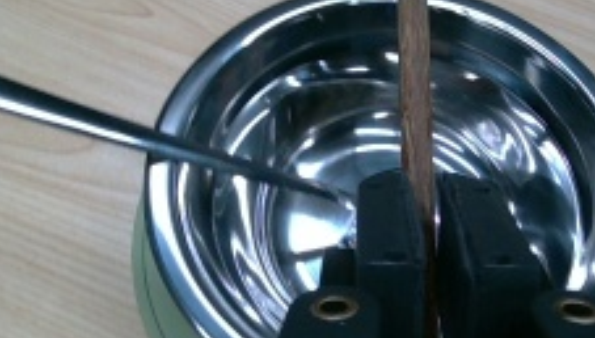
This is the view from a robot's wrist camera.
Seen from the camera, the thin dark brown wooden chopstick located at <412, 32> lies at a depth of 117 millimeters.
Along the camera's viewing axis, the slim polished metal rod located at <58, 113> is 145 millimeters out.
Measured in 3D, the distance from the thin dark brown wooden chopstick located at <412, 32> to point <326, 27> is 72 millimeters.
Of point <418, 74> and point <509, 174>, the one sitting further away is point <509, 174>.
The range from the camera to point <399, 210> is 88 millimeters.
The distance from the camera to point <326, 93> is 193 millimeters.
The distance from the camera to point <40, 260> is 199 millimeters.
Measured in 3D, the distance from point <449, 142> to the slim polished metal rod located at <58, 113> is 118 millimeters.
